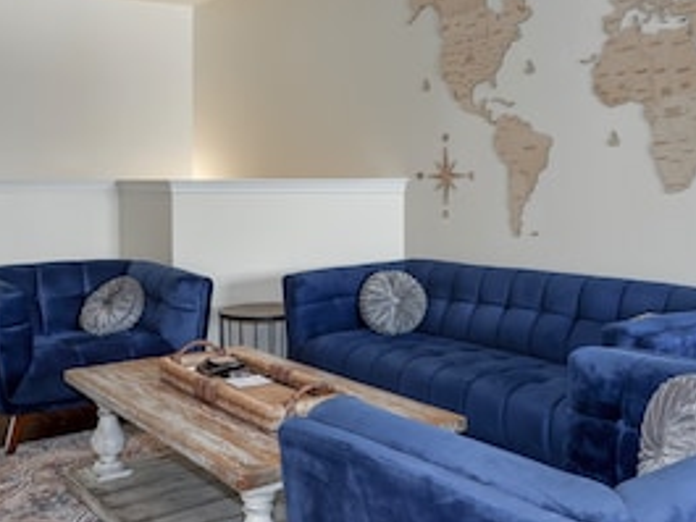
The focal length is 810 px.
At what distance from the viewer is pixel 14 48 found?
5863mm

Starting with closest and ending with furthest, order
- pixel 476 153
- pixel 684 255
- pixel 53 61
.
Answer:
pixel 684 255
pixel 476 153
pixel 53 61

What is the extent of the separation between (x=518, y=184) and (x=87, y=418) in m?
2.44

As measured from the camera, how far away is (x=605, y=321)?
339 cm

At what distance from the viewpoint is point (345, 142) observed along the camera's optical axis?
5.17 m

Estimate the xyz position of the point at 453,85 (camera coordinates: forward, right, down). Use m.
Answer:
(4.32, 0.57, -0.96)

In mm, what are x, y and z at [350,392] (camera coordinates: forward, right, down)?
(2763, 9, 436)

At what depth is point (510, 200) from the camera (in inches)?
160

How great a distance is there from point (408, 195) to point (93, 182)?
2.07m

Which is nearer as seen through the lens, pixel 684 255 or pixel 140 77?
pixel 684 255

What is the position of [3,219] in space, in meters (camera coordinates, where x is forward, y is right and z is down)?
(5.01, -2.13, -0.27)

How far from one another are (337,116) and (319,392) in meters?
2.90

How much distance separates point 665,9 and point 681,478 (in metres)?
2.62

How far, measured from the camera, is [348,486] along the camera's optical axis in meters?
1.47

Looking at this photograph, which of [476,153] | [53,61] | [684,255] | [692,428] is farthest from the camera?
[53,61]

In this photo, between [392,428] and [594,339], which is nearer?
[392,428]

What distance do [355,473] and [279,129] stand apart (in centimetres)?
455

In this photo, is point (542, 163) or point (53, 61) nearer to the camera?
point (542, 163)

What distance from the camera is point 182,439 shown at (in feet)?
7.78

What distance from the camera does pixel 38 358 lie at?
358 centimetres

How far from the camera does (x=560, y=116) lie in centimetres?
377

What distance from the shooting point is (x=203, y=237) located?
178 inches

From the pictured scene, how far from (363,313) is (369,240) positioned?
2.58 feet
